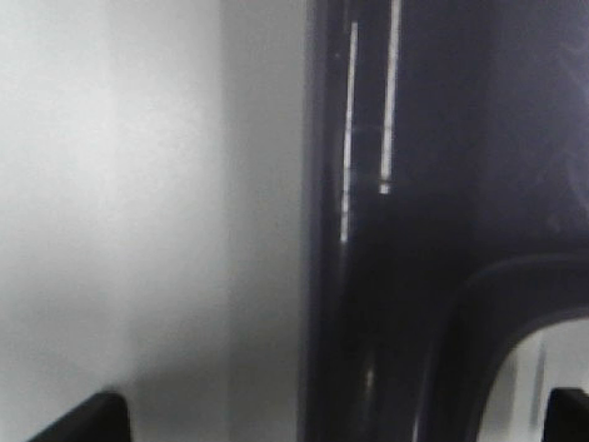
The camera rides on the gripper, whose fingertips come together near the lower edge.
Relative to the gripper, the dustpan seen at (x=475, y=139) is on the right.
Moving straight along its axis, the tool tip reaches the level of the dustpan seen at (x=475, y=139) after 1.2 centimetres.
